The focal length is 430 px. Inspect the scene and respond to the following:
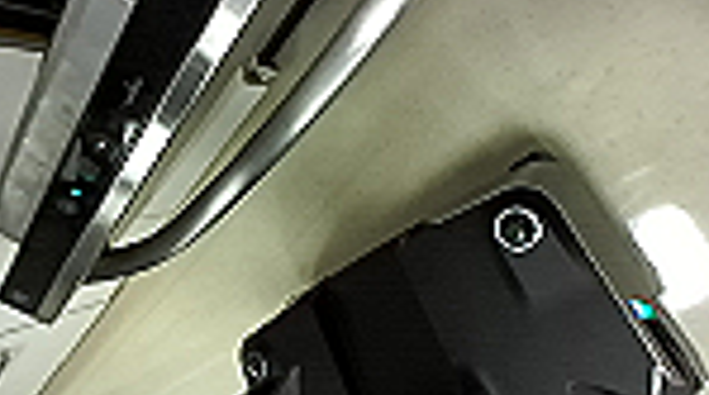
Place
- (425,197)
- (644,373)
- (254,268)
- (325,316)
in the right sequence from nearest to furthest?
(644,373)
(325,316)
(425,197)
(254,268)

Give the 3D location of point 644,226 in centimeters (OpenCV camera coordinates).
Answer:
(49.0, 4.8, 71.1)

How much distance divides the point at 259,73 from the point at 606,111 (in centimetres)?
70.6

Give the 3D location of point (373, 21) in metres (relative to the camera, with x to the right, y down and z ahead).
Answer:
(0.010, -0.092, 0.226)

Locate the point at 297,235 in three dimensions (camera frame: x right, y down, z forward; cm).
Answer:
(-14.3, 9.6, 108.5)

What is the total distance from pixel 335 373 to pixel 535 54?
654mm

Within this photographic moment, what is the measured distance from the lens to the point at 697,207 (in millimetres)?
676

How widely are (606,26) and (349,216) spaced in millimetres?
614

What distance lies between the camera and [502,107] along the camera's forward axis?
2.637 ft

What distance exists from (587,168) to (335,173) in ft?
1.706

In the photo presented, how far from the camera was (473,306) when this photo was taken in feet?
1.855

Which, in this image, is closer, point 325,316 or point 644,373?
point 644,373

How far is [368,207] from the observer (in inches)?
38.06

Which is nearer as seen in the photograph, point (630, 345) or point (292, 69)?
point (630, 345)

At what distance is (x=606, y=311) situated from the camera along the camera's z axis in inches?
18.92

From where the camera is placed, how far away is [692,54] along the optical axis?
662 mm

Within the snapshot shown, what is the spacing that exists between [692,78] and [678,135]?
3.53 inches

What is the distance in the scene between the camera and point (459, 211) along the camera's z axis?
57.7 cm

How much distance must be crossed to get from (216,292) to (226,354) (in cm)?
19.3

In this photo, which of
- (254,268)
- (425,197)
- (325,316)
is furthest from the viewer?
(254,268)

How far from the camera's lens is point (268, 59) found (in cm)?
102.6

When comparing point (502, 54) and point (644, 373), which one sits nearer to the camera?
point (644, 373)

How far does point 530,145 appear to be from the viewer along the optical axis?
2.580 ft
